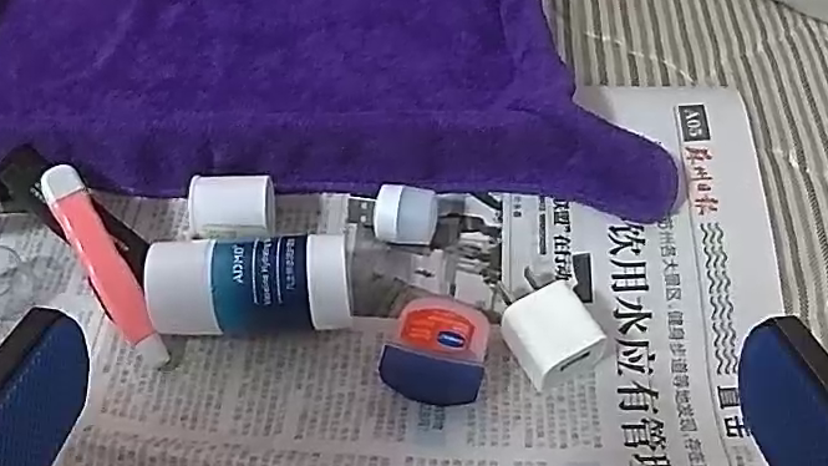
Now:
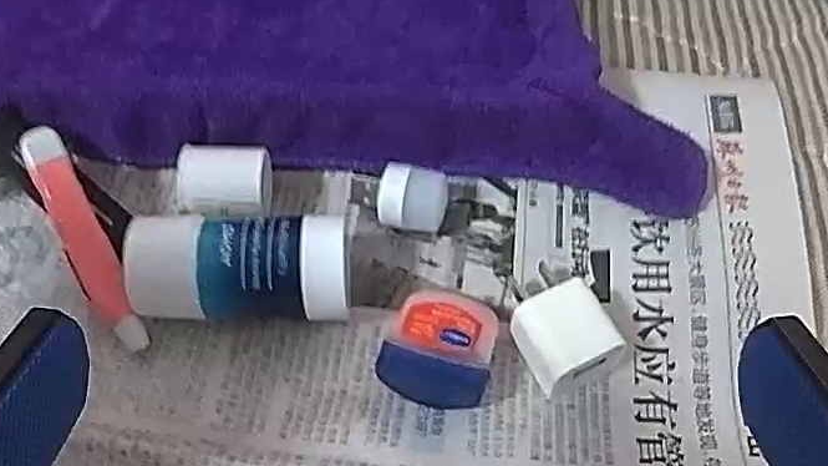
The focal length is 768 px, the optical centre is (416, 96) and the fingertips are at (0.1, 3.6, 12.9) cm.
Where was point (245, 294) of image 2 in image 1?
[257, 309]
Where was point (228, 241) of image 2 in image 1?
[239, 260]
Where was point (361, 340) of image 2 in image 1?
[366, 347]
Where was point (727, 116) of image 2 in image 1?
[696, 125]
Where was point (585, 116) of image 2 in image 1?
[562, 132]
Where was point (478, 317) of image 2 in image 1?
[471, 320]
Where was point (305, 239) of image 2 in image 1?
[310, 256]
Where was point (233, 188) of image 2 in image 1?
[240, 213]
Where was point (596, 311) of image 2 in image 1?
[579, 310]
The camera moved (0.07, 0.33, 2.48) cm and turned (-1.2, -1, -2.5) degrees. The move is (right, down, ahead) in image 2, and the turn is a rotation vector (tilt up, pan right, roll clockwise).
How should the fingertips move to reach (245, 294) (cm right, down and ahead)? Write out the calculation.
In image 1: (257, 309)
Lens distortion: small
Without the rotation = (257, 309) rotated by (1.2, 1, 2.5) degrees = (263, 284)
Parallax in x = 263 - 245 = 18 px
Pixels from centre = 263 - 416 = -153 px
Depth = (focal length · move right - pixels from centre · move ahead) / parallax = (768 · 0.07 - (-153) · 2.48) / 18 = (53.76 - (-379.44)) / 18 = 433.2 / 18 = 24.1 cm
Right of the camera ≈ -5.6 cm
Down from the camera ≈ 6.5 cm
Offset = (right, down, depth) - fingertips = (-5.6, 6.5, 24.1) - (0.1, 3.6, 12.9) = (-5.7, 2.9, 11.2) cm
If I closed now, would that point be between the fingertips? no
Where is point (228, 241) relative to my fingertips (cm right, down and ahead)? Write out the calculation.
In image 1: (239, 260)
Lens distortion: small
Without the rotation = (239, 260) rotated by (1.2, 1, 2.5) degrees = (247, 235)
Parallax in x = 247 - 228 = 19 px
Pixels from centre = 247 - 416 = -169 px
Depth = (focal length · move right - pixels from centre · move ahead) / parallax = (768 · 0.07 - (-169) · 2.48) / 19 = (53.76 - (-419.12)) / 19 = 472.88 / 19 = 24.9 cm
Right of the camera ≈ -6.3 cm
Down from the camera ≈ 4.8 cm
Offset = (right, down, depth) - fingertips = (-6.3, 4.8, 24.9) - (0.1, 3.6, 12.9) = (-6.4, 1.2, 12.0) cm
If I closed now, would that point be between the fingertips? no
